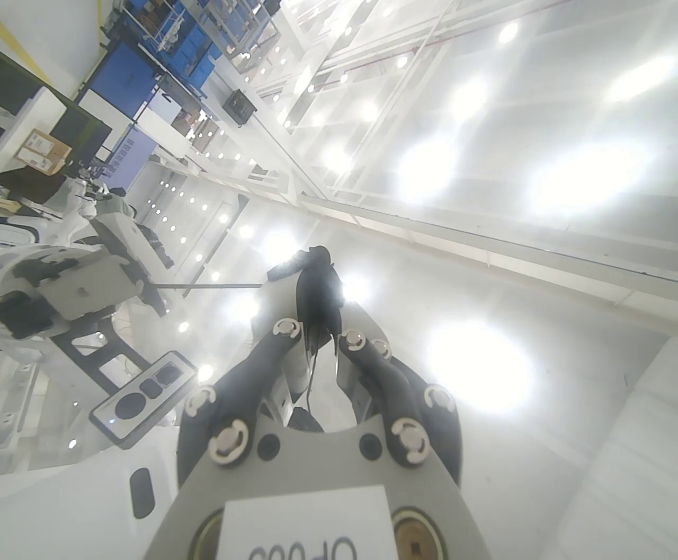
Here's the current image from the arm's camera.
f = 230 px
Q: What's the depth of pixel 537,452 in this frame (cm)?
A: 257.9 centimeters.
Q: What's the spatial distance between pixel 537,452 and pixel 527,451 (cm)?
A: 8.2 centimeters.
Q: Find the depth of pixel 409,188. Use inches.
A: 164.3 inches.
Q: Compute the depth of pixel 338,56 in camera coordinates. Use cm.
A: 552.0 centimeters.
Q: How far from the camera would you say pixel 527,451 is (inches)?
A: 103.5 inches.
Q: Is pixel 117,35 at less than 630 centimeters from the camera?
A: Yep.
